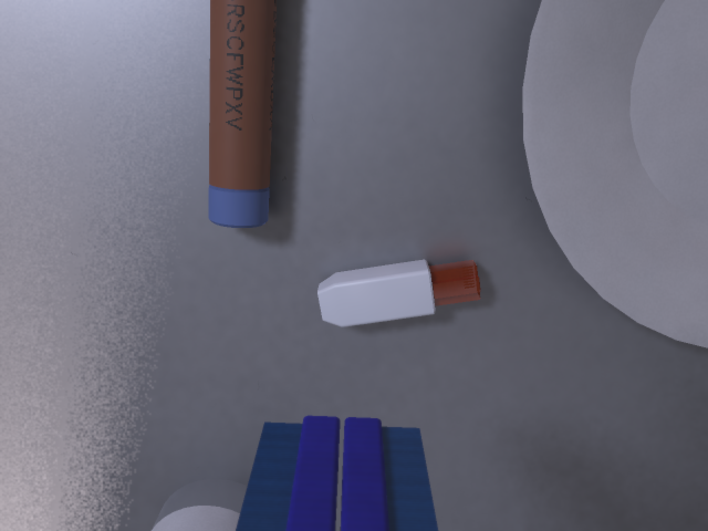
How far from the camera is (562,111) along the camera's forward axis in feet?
0.556

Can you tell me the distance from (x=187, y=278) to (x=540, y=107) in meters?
0.124

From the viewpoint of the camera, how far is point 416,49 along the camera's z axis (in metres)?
0.179

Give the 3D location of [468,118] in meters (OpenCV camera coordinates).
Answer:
(0.036, -0.045, 0.184)

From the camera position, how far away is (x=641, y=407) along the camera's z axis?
21.3 cm

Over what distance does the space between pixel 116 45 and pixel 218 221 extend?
0.062 metres

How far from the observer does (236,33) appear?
161mm

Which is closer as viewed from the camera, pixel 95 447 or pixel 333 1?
pixel 333 1

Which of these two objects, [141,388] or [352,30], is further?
[141,388]

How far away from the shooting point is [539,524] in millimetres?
228

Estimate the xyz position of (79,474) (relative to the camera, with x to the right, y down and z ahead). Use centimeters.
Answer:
(-10.4, 7.9, 22.6)

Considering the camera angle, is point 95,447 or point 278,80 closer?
point 278,80

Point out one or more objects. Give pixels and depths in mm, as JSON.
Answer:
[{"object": "marker", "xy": [240, 111], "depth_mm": 167}, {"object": "plug", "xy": [395, 291], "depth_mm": 187}]

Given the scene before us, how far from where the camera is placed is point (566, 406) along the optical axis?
0.213 metres

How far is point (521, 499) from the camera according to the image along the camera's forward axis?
22.5 centimetres

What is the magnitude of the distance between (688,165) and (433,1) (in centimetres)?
9.3

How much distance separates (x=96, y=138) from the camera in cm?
18.9

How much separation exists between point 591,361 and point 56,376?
0.623ft
